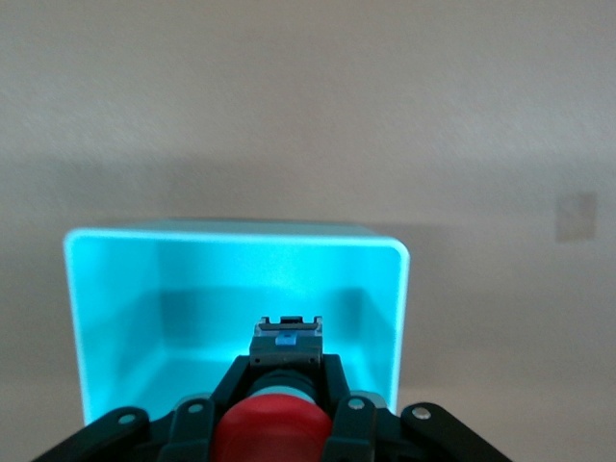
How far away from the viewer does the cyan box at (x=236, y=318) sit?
239 mm
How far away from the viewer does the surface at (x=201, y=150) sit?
218 mm
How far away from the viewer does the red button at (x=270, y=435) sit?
106 mm
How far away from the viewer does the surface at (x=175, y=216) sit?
226 mm
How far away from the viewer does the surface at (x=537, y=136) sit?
215 mm
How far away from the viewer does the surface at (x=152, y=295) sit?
226 mm
